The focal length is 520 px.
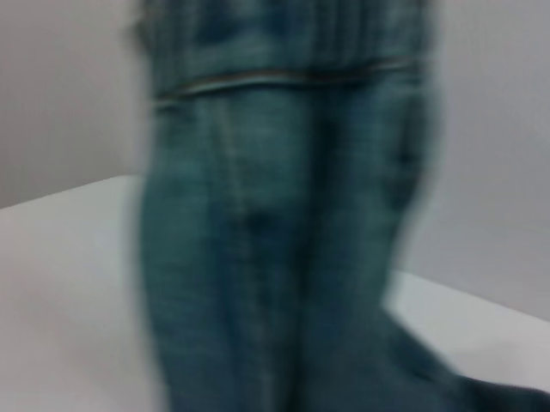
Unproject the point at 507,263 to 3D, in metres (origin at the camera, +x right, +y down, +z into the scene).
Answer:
(0.163, 0.040, 0.378)

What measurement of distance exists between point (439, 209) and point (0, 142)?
2.724 feet

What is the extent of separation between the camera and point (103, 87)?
687 mm

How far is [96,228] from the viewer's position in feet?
1.824

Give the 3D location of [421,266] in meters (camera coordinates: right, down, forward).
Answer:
(0.116, 0.049, 0.430)

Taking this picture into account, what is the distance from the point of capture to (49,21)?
71.7cm

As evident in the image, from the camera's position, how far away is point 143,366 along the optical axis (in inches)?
13.55

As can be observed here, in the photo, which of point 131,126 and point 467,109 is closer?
point 467,109

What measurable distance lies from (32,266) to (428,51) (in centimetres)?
38.5

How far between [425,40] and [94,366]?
1.019ft

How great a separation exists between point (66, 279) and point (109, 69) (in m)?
0.313

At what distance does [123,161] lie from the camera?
71.4 cm

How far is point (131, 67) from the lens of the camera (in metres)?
0.622

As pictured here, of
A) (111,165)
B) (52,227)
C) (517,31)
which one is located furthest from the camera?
(111,165)

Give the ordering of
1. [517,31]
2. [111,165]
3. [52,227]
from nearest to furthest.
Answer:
[517,31]
[52,227]
[111,165]

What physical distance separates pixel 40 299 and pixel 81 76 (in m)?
0.392

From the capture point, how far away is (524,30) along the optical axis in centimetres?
31.6

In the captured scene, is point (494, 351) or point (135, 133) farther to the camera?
point (135, 133)

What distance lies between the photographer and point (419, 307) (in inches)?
15.79

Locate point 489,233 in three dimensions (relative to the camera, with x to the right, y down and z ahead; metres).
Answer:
(0.151, 0.019, 0.380)

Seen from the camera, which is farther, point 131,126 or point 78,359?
point 131,126

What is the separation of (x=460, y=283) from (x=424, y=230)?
0.049 m

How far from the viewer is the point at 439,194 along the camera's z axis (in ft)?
1.302
